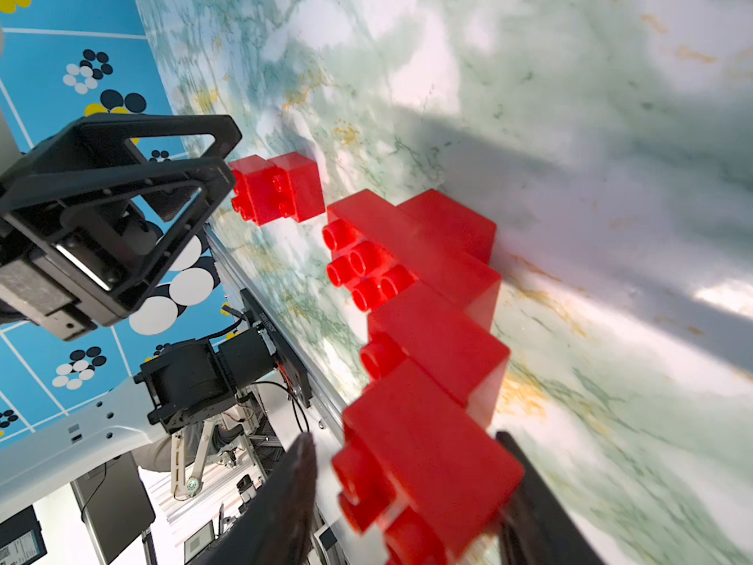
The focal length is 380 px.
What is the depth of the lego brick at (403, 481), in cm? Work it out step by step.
True size ≈ 3.0 cm
Endpoints: (355, 528), (470, 419)
Size in pixels = √((470 - 355)² + (528 - 419)²) = 158 px
Depth = focal length × true size / size in pixels = 380 × 3.0 / 158 = 7.2 cm
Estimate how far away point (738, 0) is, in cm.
6.5
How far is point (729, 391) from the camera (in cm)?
8.8
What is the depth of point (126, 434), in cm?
40.3
